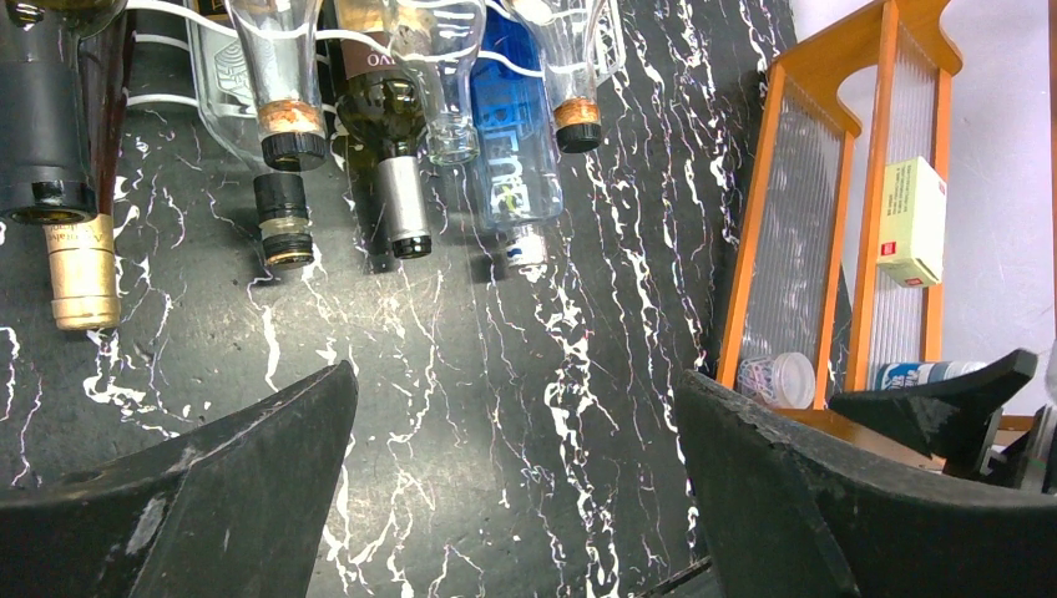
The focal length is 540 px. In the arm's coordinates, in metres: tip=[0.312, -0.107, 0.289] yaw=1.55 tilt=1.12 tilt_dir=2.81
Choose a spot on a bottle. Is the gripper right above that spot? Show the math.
Bottle: pixel (45, 171)
Spot straight below the gripper: (306, 380)
Offset right in the picture ≈ -0.126 m
Offset up in the picture ≈ 0.073 m
Picture right, in the arm's axes = (cos(yaw), sin(yaw)) = (cos(1.55), sin(1.55)) = (0.021, 1.000)
Picture up, in the arm's axes = (-sin(yaw), cos(yaw)) = (-1.000, 0.021)
Move = offset right × picture right + offset up × picture up = -0.126 × (0.021, 1.000) + 0.073 × (-1.000, 0.021) = (-0.076, -0.124) m
New position = tip + move = (0.312, -0.107) + (-0.076, -0.124) = (0.236, -0.231) m
Distance to move = √((-0.076)² + (-0.124)²) = 0.145 m
Lined up (within 0.02 m)? 0.145 ≥ 0.02, so no
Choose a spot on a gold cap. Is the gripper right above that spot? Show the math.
Gold cap: pixel (86, 305)
Spot straight below the gripper: (306, 380)
Offset right in the picture ≈ -0.123 m
Offset up in the picture ≈ 0.038 m
Picture right, in the arm's axes = (cos(yaw), sin(yaw)) = (cos(1.55), sin(1.55)) = (0.021, 1.000)
Picture up, in the arm's axes = (-sin(yaw), cos(yaw)) = (-1.000, 0.021)
Move = offset right × picture right + offset up × picture up = -0.123 × (0.021, 1.000) + 0.038 × (-1.000, 0.021) = (-0.041, -0.122) m
New position = tip + move = (0.312, -0.107) + (-0.041, -0.122) = (0.271, -0.229) m
Distance to move = √((-0.041)² + (-0.122)²) = 0.129 m
Lined up (within 0.02 m)? 0.129 ≥ 0.02, so no
